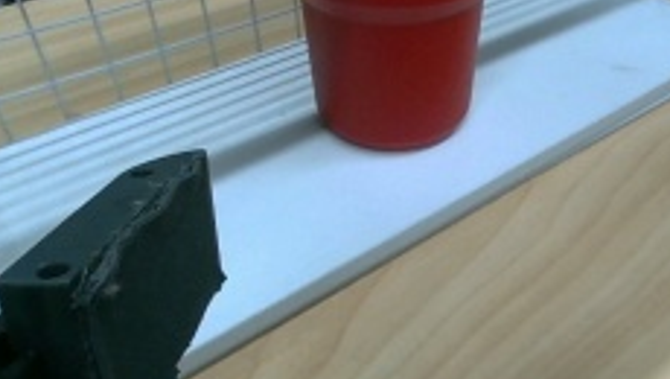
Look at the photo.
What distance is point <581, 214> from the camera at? 262 millimetres
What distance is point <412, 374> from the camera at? 211 millimetres
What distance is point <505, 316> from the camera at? 225 millimetres
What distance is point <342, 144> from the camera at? 284 millimetres
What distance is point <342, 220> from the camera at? 249 millimetres
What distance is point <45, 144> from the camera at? 301 millimetres
